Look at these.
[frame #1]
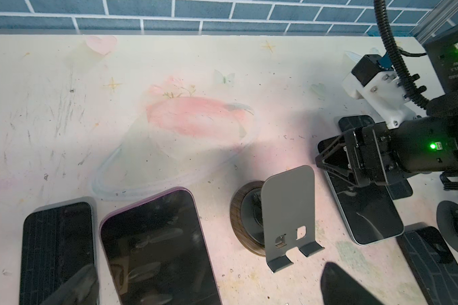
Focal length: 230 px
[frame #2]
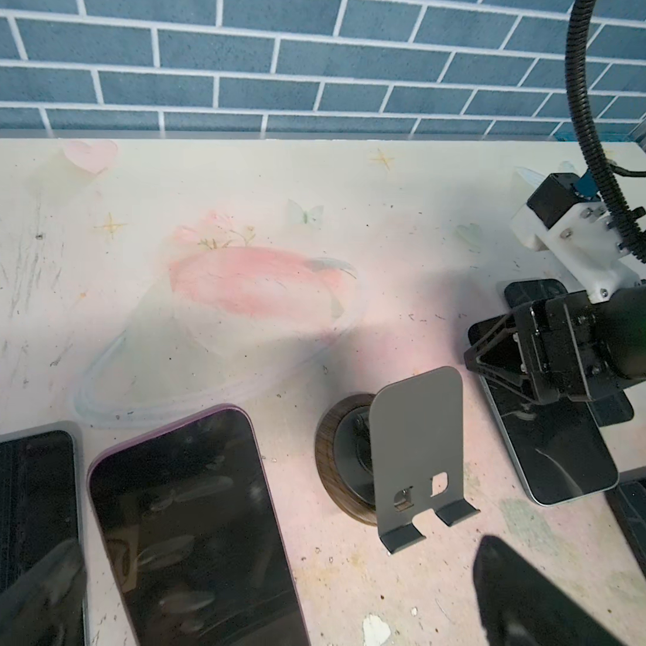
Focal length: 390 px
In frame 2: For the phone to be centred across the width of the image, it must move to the right.
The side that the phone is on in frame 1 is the left.
